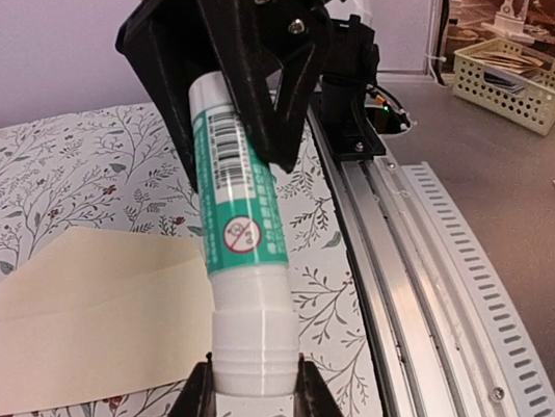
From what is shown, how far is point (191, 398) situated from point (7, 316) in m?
0.294

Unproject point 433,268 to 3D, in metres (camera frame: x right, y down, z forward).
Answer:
(0.138, 0.053, 0.289)

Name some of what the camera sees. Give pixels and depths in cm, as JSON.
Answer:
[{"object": "pale slotted basket", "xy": [511, 82], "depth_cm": 47.0}]

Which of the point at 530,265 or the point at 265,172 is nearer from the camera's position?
the point at 265,172

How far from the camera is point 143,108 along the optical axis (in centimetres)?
57.0

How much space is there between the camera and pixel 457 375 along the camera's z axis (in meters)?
0.215

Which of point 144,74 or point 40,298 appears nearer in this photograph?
point 144,74

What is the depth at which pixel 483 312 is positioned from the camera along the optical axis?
251 millimetres

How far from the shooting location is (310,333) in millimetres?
252

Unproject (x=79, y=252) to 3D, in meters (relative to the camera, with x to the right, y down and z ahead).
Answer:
(-0.197, 0.045, 0.314)

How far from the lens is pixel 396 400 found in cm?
20.6

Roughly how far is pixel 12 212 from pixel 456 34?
90.9 centimetres

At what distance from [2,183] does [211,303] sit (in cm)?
39.9

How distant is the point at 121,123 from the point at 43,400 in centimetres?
45.2

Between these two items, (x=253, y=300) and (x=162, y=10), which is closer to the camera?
(x=253, y=300)

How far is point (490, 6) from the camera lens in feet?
3.234

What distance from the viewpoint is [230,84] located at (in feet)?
0.337

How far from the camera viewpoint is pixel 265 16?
0.399ft
